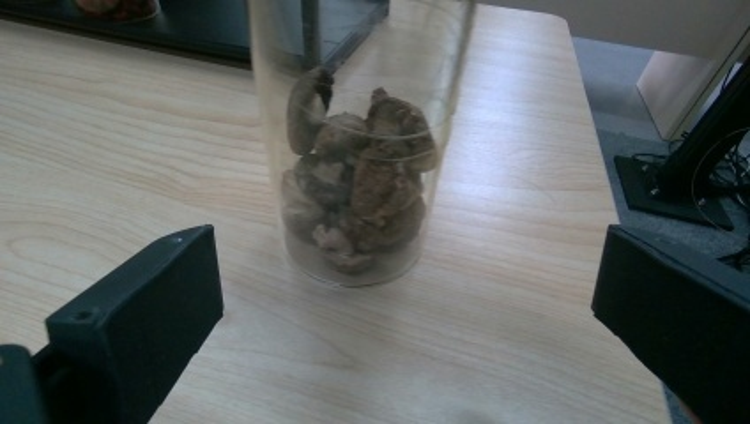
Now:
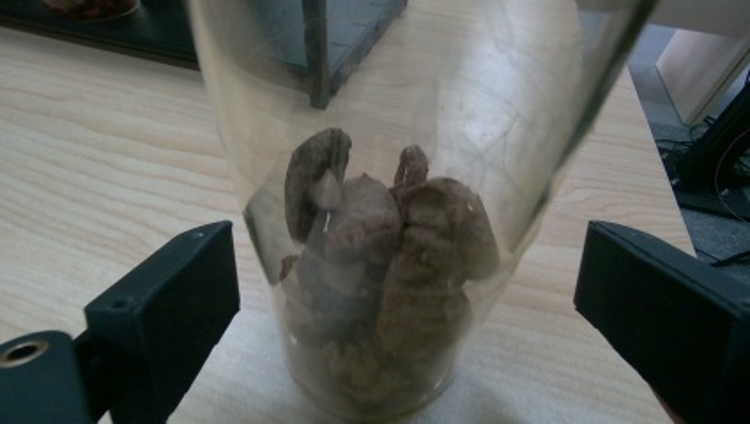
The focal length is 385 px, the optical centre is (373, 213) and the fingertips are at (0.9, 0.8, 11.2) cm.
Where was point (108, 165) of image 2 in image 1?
[140, 128]
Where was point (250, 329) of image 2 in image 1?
[257, 234]
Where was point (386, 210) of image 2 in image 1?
[357, 123]
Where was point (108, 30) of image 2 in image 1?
[135, 29]
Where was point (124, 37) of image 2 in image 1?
[149, 35]
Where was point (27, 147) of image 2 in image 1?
[72, 115]
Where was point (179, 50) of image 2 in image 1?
[196, 45]
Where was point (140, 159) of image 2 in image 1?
[166, 125]
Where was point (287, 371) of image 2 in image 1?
[287, 261]
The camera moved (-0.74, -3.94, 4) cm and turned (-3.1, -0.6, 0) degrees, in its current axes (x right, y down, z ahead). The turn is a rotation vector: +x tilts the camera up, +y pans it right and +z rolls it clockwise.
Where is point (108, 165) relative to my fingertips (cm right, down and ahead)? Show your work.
Match in image 1: (140, 128)
Lens distortion: small
With the camera's turn undone = (140, 128) rotated by (3.1, 0.6, 0) degrees = (142, 106)
Shift in y = 106 - 165 = -59 px
Pixels from centre = 106 - 213 = -107 px
Depth = (focal length × move down - pixels from centre × move ahead) / shift = (385 × (-3.94) - (-107) × 4) / (-59) = (-1516.9 - (-428)) / (-59) = -1088.9 / (-59) = 18.5 cm
Right of the camera = (x - centre x) × depth / focal length = (108 - 373) × 18.5 / 385 = -12.7 cm
Down from the camera = (y - centre y) × depth / focal length = (165 - 213) × 18.5 / 385 = -2.3 cm
Offset = (right, down, depth) - fingertips = (-12.7, -2.3, 18.5) - (0.9, 0.8, 11.2) = (-13.6, -3.1, 7.3) cm
Would the fingertips close on that exact spot? no
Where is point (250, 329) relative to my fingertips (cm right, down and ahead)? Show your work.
Match in image 1: (257, 234)
Lens distortion: small
With the camera's turn undone = (257, 234) rotated by (3.1, 0.6, 0) degrees = (262, 213)
Shift in y = 213 - 329 = -116 px
Pixels from centre = 213 - 213 = 0 px
Depth = (focal length × move down - pixels from centre × move ahead) / shift = (385 × (-3.94) - 0 × 4) / (-116) = (-1516.9 - 0) / (-116) = -1516.9 / (-116) = 13.1 cm
Right of the camera = (x - centre x) × depth / focal length = (250 - 373) × 13.1 / 385 = -4.2 cm
Down from the camera = (y - centre y) × depth / focal length = (329 - 213) × 13.1 / 385 = 3.9 cm
Offset = (right, down, depth) - fingertips = (-4.2, 3.9, 13.1) - (0.9, 0.8, 11.2) = (-5.1, 3.1, 1.9) cm
Would the fingertips close on that exact spot? no
